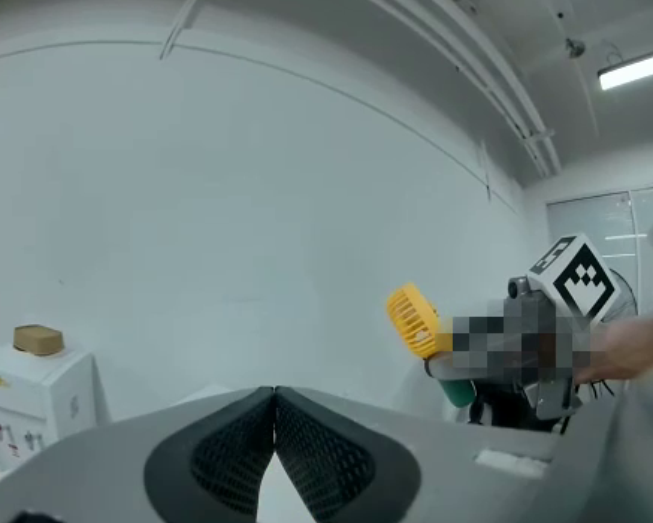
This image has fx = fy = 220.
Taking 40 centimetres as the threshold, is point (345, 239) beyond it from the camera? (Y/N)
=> Y
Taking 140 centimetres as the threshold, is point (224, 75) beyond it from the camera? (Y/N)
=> N
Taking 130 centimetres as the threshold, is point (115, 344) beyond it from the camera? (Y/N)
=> N
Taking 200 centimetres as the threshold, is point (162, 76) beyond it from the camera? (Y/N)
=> N
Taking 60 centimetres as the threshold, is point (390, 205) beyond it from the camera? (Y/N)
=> Y
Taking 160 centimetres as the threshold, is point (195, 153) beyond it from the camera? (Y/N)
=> N
